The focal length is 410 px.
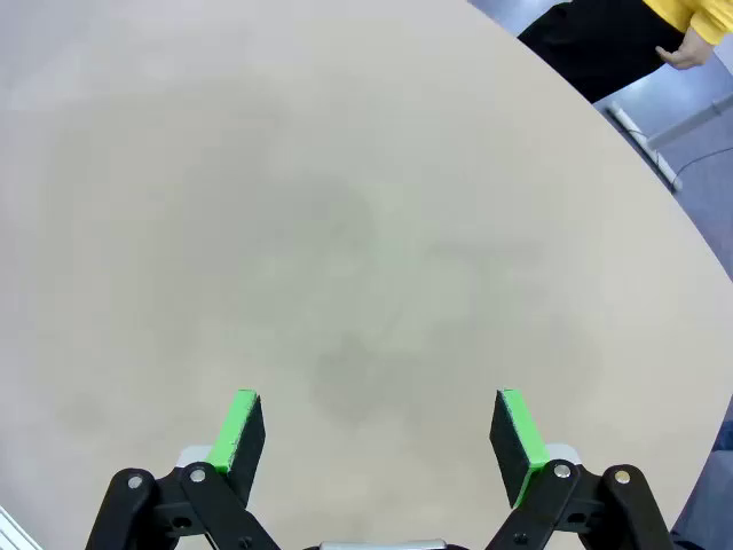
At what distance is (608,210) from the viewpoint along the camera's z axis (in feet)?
1.024

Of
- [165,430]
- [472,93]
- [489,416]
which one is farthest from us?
[472,93]

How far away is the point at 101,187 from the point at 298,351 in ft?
0.588

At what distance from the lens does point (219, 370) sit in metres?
0.243

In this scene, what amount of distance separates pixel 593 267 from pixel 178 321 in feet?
1.014

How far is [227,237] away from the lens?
254mm

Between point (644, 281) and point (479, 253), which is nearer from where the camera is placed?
point (479, 253)

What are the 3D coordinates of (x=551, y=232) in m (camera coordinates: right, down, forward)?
(0.141, -0.039, 0.297)

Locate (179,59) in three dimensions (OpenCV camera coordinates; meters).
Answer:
(-0.145, -0.170, 0.263)

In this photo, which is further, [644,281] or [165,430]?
[644,281]

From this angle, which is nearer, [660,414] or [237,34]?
[237,34]

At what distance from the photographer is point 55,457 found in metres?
0.212

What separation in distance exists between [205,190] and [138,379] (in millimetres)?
131

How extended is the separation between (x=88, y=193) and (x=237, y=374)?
0.165 meters

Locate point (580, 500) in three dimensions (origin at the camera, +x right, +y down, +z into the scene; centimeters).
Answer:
(5.3, 5.4, 8.4)

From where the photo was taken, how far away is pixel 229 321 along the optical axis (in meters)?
0.248

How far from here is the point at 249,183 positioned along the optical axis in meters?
0.261

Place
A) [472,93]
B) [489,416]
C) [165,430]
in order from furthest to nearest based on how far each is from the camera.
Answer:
[472,93]
[489,416]
[165,430]

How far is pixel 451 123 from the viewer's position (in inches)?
11.53

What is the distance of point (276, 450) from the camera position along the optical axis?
9.57 inches

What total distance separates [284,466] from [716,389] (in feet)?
1.425

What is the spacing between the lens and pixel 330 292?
262mm

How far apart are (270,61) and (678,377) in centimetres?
44.9
